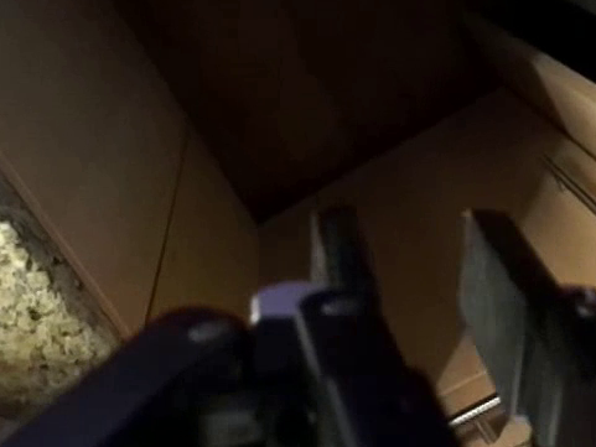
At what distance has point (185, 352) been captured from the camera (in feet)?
0.379

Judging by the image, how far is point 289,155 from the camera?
4.622ft

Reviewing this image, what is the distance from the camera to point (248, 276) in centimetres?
111.6

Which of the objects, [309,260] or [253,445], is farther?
[309,260]

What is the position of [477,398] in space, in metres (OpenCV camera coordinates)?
(0.133, 0.130, 0.698)

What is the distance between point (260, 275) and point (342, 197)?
0.570ft

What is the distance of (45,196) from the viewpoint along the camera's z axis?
1.887 feet

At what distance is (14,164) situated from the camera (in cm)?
55.8

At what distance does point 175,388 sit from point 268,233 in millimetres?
1224

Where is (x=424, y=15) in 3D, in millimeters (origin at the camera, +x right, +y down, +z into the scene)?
(187, -311, 1352)

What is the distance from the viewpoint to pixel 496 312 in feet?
0.506

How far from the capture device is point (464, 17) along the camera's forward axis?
133.8 cm

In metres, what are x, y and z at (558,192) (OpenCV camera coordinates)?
(0.265, -0.033, 0.949)

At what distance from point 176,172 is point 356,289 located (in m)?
0.924

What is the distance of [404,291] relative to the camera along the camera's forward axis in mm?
925

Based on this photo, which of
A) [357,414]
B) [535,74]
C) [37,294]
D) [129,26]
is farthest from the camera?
[129,26]

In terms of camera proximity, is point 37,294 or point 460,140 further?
point 460,140

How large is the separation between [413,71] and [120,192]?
0.729 meters

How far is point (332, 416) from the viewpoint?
99 mm

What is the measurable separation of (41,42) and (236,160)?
61.8 centimetres

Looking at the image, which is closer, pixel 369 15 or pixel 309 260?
pixel 309 260

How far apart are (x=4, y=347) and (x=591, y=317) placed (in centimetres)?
46.0

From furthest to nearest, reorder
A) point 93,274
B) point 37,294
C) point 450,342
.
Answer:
point 450,342
point 93,274
point 37,294
